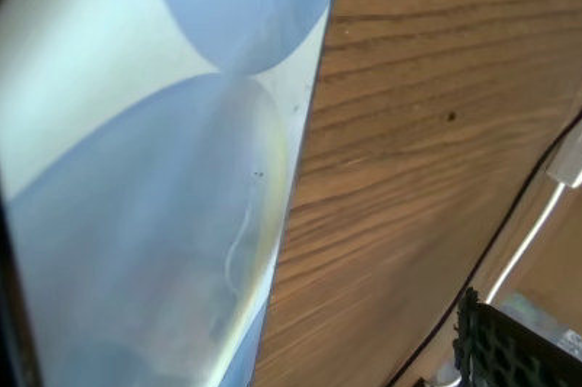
the phone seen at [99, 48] horizontal offset from tool tip - 21mm left
the phone distance to camera - 57mm
gripper line to the phone, vertical (wrist cam) - 59mm up
